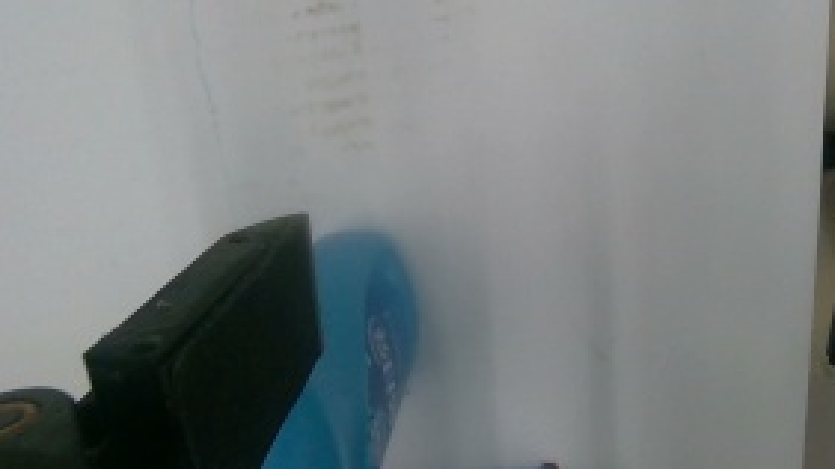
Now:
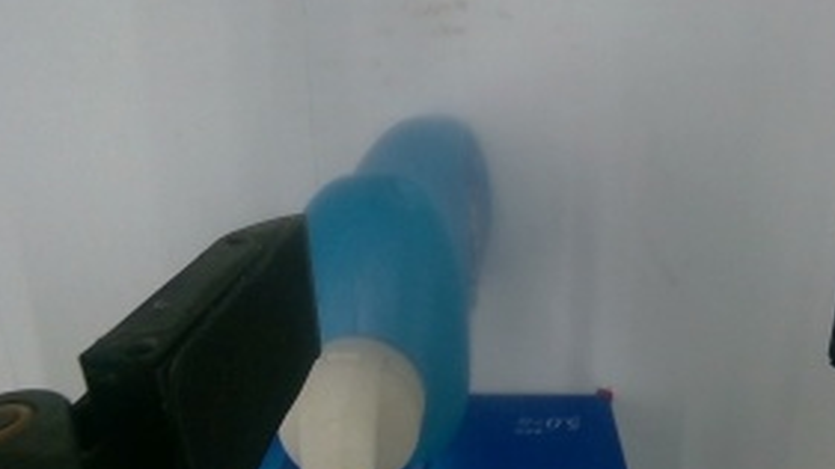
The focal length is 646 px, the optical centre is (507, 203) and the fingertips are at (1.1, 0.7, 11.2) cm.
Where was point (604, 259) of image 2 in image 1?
[531, 345]
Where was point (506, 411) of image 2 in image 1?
out of view
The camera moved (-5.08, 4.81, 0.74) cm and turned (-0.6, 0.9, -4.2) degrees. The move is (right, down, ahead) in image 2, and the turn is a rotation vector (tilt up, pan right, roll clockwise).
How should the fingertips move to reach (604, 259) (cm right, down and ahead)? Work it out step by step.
Match in image 1: (531, 345)
Lens distortion: small
Corrected for the turn = (531, 345) rotated by (0.6, -0.9, 4.2) degrees = (511, 339)
Shift in x = 511 - 604 = -93 px
Pixels from centre = 511 - 507 = 4 px
Depth = (focal length · move right - pixels from centre · move ahead) / shift = (646 · (-5.08) - 4 · 0.74) / (-93) = (-3281.68 - 2.96) / (-93) = -3284.64 / (-93) = 35.3 cm
Right of the camera = (x - centre x) · depth / focal length = (604 - 507) · 35.3 / 646 = 5.3 cm
Down from the camera = (y - centre y) · depth / focal length = (259 - 203) · 35.3 / 646 = 3.1 cm
From the fingertips = (right, down, depth) - fingertips = (5.3, 3.1, 35.3) - (1.1, 0.7, 11.2) = (4.2, 2.4, 24.1) cm
Between the fingers? no
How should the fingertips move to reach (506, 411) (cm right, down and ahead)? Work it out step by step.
Match in image 1: out of view, so can't triangulate
Depth by eye ≈ 35.3 cm
Right of the camera = (x - centre x) · depth / focal length = (506 - 507) · 35.3 / 646 = -0.1 cm
Down from the camera = (y - centre y) · depth / focal length = (411 - 203) · 35.3 / 646 = 11.4 cm
From the fingertips = (right, down, depth) - fingertips = (-0.1, 11.4, 35.3) - (1.1, 0.7, 11.2) = (-1.2, 10.7, 24.1) cm
Between the fingers? no
